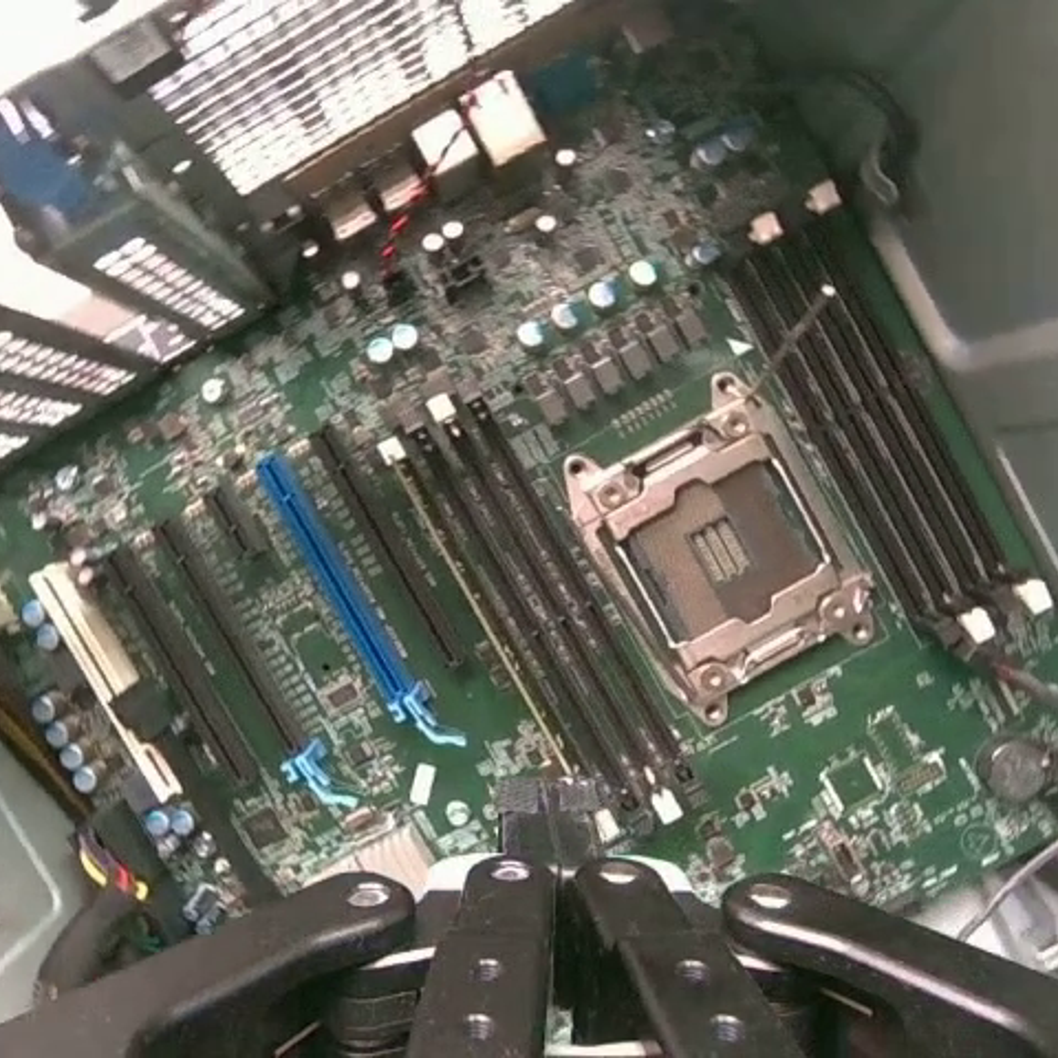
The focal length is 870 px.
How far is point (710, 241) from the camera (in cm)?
28.8
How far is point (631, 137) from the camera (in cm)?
28.7
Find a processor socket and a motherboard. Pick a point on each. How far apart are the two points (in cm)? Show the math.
Processor socket: at (710, 534), depth ≈ 29.2 cm
Motherboard: at (589, 486), depth ≈ 29.0 cm
Gap across the image ≈ 4.4 cm
Depth gap = 29.2 − 29.0 = 0.2 cm
Distance = √(gap across the image² + depth gap²) = √(4.4² + 0.2²) = 4.4 cm
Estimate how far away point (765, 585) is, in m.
0.291
